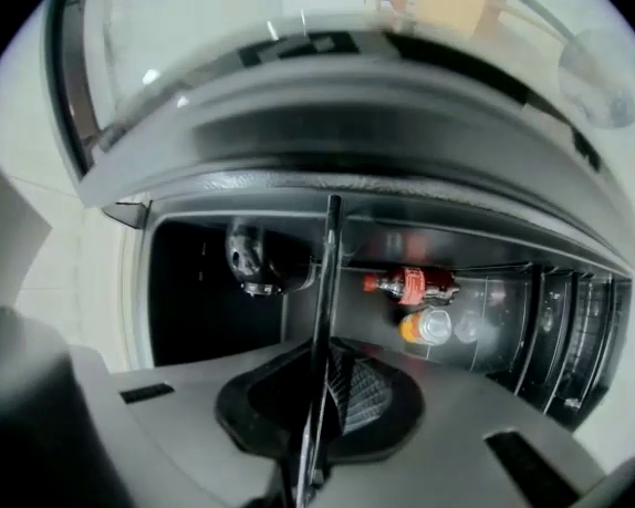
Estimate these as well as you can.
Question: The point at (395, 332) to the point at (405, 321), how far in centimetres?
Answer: 3.9

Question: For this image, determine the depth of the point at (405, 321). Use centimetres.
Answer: 27.8

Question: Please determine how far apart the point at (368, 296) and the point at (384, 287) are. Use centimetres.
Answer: 8.2

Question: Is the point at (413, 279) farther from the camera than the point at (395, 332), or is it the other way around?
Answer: point at (395, 332)

